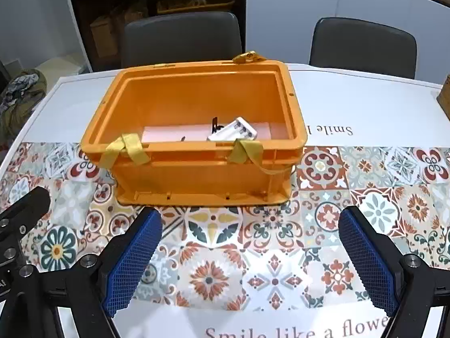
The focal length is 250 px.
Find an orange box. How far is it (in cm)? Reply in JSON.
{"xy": [162, 102], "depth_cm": 44.0}
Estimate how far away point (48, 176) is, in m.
0.403
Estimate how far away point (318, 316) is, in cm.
27.1
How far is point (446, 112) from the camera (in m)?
0.565
